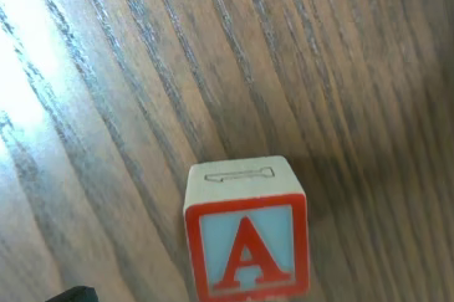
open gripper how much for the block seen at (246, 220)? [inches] The block seen at (246, 220): about 1.1 in.
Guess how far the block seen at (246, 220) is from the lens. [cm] About 9.9 cm.
